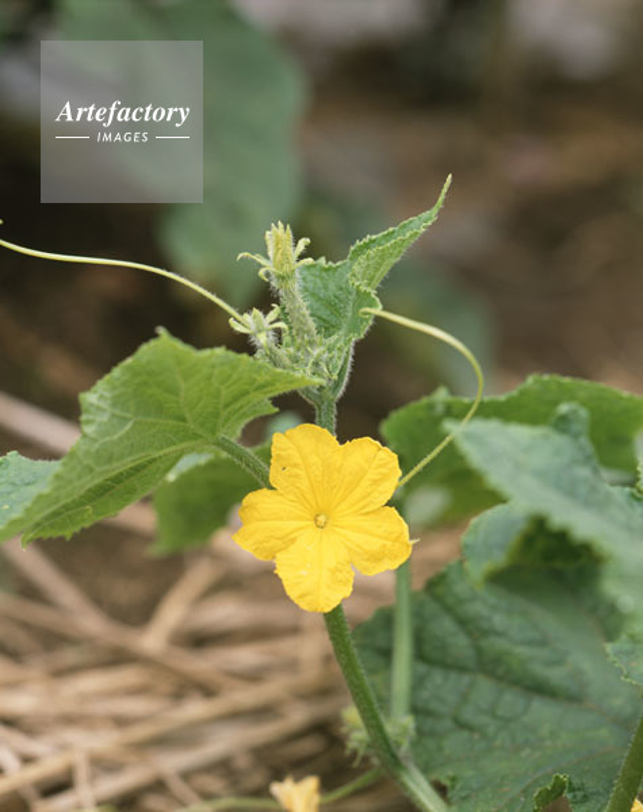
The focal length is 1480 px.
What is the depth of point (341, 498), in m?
0.339
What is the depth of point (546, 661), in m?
0.418
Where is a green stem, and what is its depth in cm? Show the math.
Location: (364, 686)
Edge pixels: (320, 402), (421, 808)
Span in pixels = √((421 − 320)² + (808 − 402)²) = 418 px
True span ≈ 10.5 cm
Distance from the camera = focal length × true span / span in pixels = 1480 × 10.5 / 418 = 37.2 cm
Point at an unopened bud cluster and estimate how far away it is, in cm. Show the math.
Location: (287, 311)
Edge pixels: (271, 226), (299, 371)
Span in pixels = √((299 − 271)² + (371 − 226)²) = 148 px
True span ≈ 3.4 cm
Distance from the camera = focal length × true span / span in pixels = 1480 × 3.4 / 148 = 34.0 cm
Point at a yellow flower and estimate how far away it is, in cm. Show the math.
Location: (325, 514)
Edge pixels: (312, 611), (335, 439)
Span in pixels = √((335 − 312)² + (611 − 439)²) = 174 px
True span ≈ 3.9 cm
Distance from the camera = focal length × true span / span in pixels = 1480 × 3.9 / 174 = 33.2 cm
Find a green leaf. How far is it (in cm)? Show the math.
Location: (358, 278)
Edge pixels: (316, 325), (450, 179)
Span in pixels = √((450 − 316)² + (325 − 179)²) = 198 px
True span ≈ 4.8 cm
Distance from the camera = focal length × true span / span in pixels = 1480 × 4.8 / 198 = 35.9 cm
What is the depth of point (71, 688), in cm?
51.3
